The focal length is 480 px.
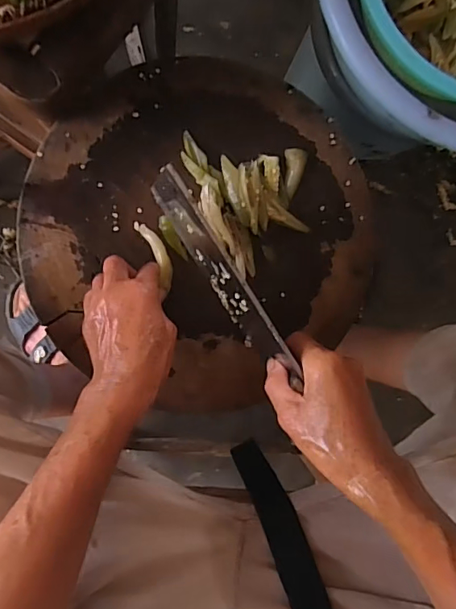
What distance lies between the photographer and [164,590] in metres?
0.363

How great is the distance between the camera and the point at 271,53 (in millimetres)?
760

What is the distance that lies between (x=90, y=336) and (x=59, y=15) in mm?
230

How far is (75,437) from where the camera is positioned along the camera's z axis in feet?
1.080

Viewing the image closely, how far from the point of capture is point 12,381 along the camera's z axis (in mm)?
481

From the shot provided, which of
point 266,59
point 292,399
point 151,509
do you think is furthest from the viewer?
point 266,59

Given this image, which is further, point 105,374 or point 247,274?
point 247,274

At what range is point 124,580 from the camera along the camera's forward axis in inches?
14.05

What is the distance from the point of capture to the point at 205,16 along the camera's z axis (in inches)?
29.77

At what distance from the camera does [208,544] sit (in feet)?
1.258

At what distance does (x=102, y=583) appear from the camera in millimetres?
350

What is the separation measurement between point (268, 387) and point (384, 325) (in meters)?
0.516

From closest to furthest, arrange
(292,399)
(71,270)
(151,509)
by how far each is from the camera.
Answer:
1. (292,399)
2. (151,509)
3. (71,270)

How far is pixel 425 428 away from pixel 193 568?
10.76 inches

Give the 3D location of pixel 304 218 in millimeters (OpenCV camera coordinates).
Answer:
(79, -88, 491)

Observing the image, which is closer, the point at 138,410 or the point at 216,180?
the point at 138,410

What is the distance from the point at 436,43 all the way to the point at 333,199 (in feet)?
0.656

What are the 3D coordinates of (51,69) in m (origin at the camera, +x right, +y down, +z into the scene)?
(-0.150, -0.199, 0.405)

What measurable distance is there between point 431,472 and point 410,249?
0.493 metres

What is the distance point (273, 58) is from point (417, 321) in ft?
1.623

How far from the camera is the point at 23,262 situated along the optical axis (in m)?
0.453

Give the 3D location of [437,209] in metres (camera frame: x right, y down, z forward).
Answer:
(0.357, -0.162, 0.821)
